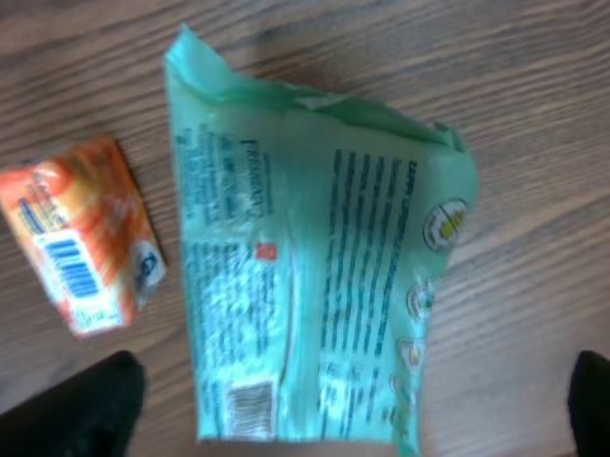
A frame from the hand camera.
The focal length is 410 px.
**Question:** How far should the jaws open to grab the orange packet at (67, 196) (cm)?
**Answer:** Somewhere near 5.4 cm.

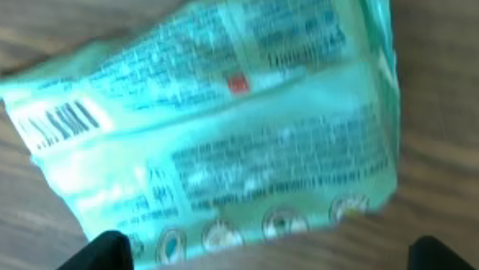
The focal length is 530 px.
**Question:** How far should the jaws open to grab the packet (cm)?
**Answer:** Somewhere near 7.2 cm.

